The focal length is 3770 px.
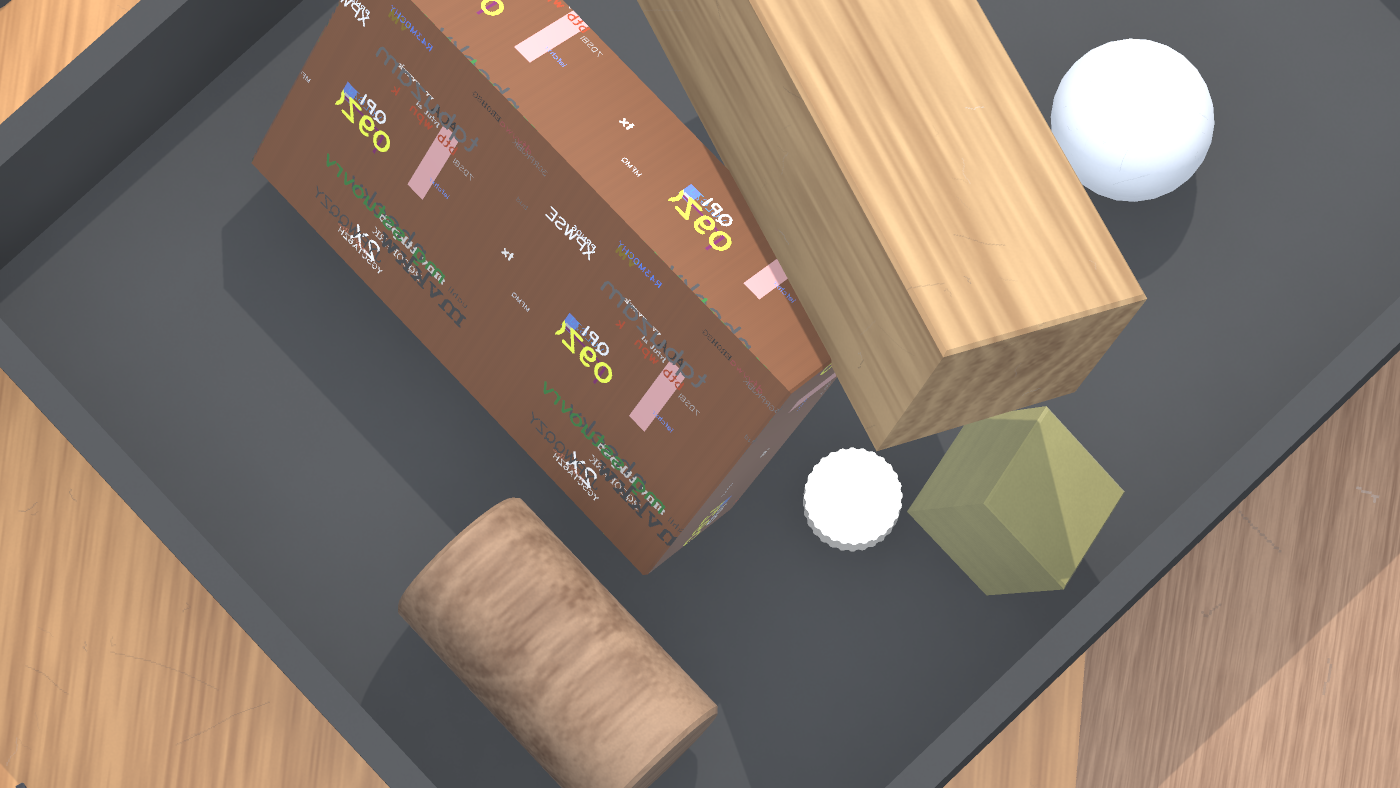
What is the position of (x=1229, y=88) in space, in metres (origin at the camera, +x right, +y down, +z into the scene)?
(0.153, -0.088, 1.087)

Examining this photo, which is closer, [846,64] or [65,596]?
[846,64]

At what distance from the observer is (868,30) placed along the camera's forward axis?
978mm

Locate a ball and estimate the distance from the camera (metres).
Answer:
(1133, 119), 1.039 metres

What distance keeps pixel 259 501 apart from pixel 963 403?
8.51 inches

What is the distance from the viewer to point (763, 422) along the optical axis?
3.213ft

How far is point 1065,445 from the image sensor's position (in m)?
1.025

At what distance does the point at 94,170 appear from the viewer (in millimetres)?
1071

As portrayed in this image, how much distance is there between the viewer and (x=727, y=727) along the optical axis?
1.052 metres

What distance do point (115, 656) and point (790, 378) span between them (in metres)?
0.221

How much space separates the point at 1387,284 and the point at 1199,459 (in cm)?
7.5

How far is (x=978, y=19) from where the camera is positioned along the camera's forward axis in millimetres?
992

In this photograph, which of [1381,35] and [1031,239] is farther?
[1381,35]

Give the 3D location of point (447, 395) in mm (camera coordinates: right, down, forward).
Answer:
(-72, 0, 1070)

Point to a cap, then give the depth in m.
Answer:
(852,499), 1.052 m

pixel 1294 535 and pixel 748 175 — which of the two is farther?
pixel 1294 535

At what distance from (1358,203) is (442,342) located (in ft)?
0.873

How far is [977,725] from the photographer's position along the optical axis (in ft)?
3.215

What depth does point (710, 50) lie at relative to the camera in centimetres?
99.5
